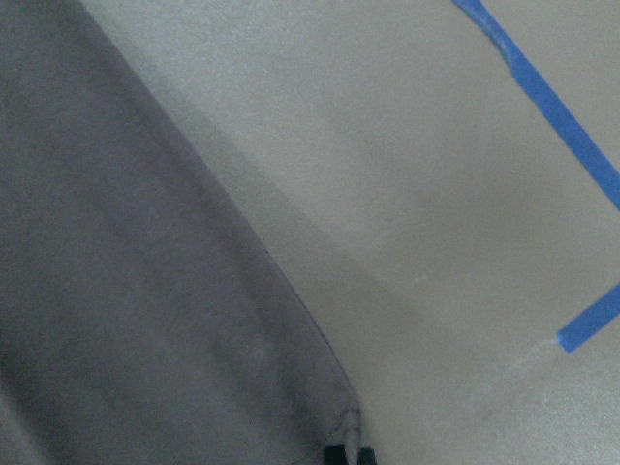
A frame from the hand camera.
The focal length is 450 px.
**does the spot at pixel [22, 72] sit further than 370 mm away from the lens
(Y/N)**
N.

**Give me the range from the camera to the spot at pixel [176, 100]. Give it in mm. No need to be exact.**
Somewhere near 195 mm.

**depth of the spot at pixel [167, 120]
Give it in mm. No need to be exact.**
Around 193 mm.

**what is distance of the spot at pixel [333, 259] to the camera
Give it in mm. No need to be exact.**
The spot at pixel [333, 259] sits about 190 mm away.

**For this image, is the spot at pixel [507, 129] less than 300 mm away from the camera? (Y/N)**
Y.

**how far the spot at pixel [176, 100] from the spot at pixel [333, 259]
Give it in mm. No need to be exact.**
Roughly 97 mm in a straight line.

